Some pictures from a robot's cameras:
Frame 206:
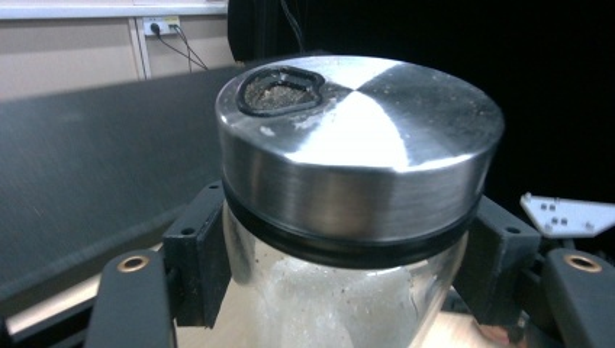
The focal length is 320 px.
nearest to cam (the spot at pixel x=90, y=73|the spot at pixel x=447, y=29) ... the spot at pixel x=447, y=29
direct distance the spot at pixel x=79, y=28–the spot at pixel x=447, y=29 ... 4.6 feet
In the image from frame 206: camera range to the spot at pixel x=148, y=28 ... 4.8 feet
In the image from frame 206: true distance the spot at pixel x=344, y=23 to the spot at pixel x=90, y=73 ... 3.7 feet
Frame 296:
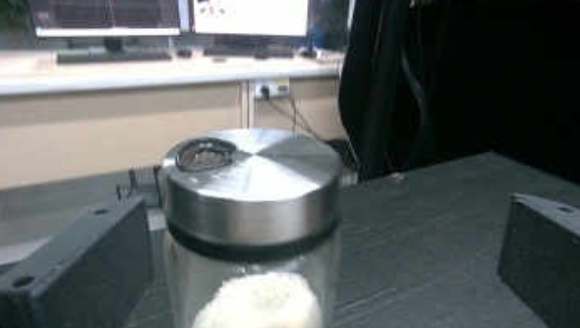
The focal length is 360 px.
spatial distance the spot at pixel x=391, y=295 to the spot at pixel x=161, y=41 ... 5.7 feet
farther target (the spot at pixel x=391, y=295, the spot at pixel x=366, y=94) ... the spot at pixel x=366, y=94
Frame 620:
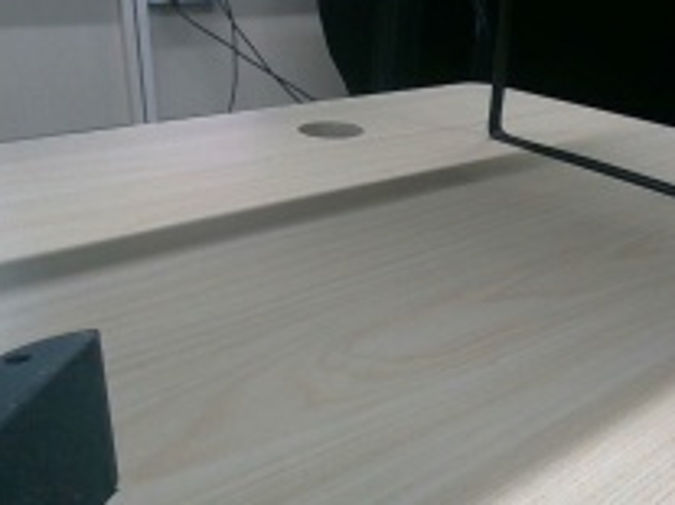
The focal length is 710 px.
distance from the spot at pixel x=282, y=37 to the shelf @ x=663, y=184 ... 5.2 feet
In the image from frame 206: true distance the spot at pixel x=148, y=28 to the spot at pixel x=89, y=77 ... 1.1 feet
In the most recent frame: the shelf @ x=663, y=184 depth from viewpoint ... 1.3 feet
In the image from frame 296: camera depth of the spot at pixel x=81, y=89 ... 4.5 feet
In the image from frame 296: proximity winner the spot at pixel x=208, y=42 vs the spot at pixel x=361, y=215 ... the spot at pixel x=361, y=215
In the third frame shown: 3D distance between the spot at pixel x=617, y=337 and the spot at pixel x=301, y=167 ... 0.8 feet
